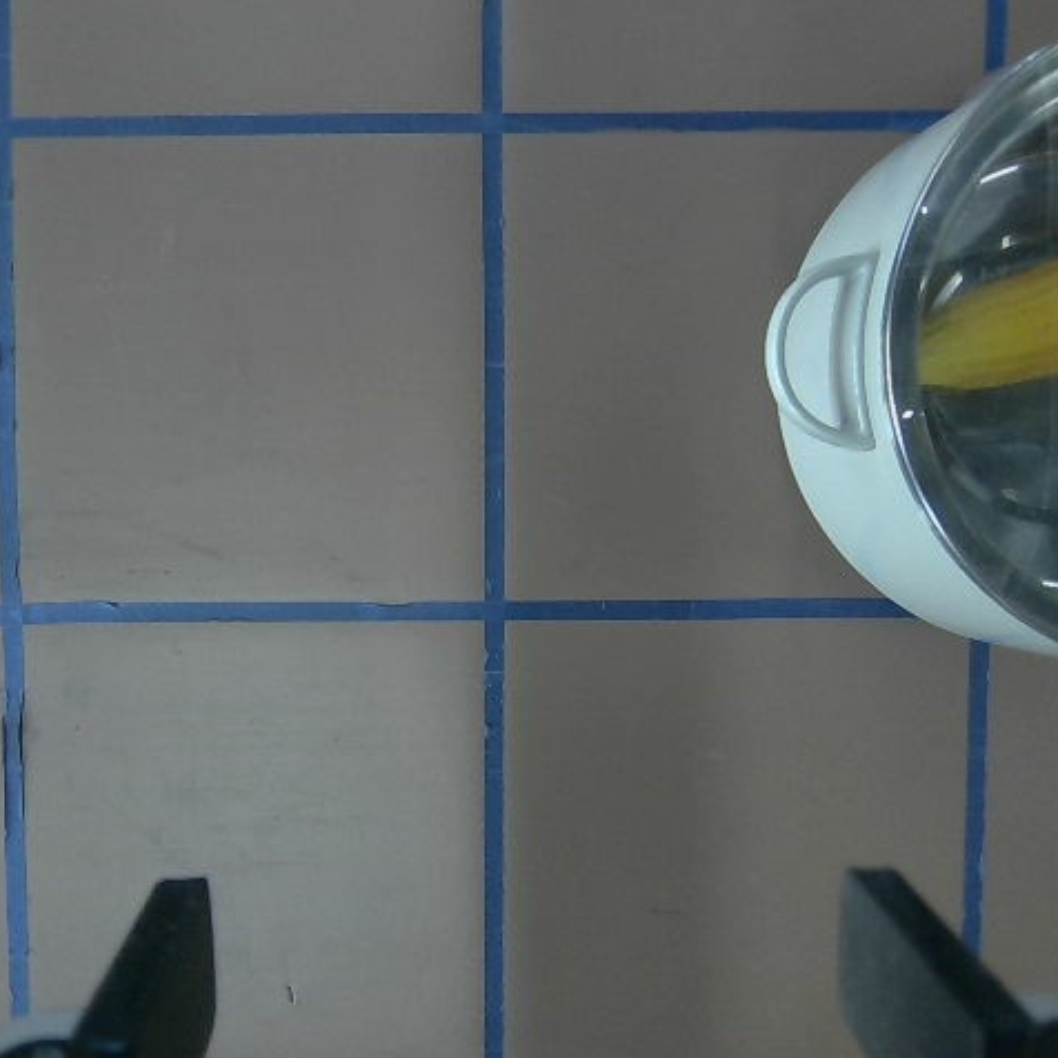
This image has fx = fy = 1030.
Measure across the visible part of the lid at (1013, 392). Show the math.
True size ≈ 19.7 cm
Edges: (1013, 67), (1013, 614)
Size in pixels = 614 − 67 = 547 px
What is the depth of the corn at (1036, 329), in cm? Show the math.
True size ≈ 4.4 cm
Edges: (1022, 273), (1048, 376)
Size in pixels = √((1048 − 1022)² + (376 − 273)²) = 106 px
Distance = focal length × true size ÷ size in pixels = 1030 × 4.4 ÷ 106 = 42.8 cm
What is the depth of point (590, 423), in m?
0.50
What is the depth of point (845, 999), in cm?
14.4
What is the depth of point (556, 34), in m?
0.49
